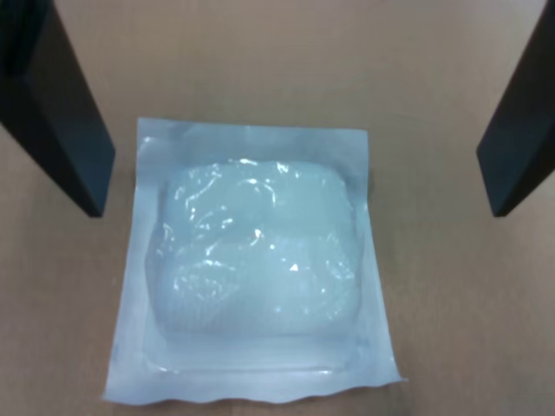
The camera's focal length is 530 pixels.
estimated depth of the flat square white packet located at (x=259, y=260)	12.3 centimetres
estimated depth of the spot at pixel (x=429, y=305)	15.4 centimetres
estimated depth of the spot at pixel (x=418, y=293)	15.6 centimetres
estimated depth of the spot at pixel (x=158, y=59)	19.7 centimetres
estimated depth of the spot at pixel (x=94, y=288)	14.6 centimetres
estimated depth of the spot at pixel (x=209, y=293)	11.9 centimetres
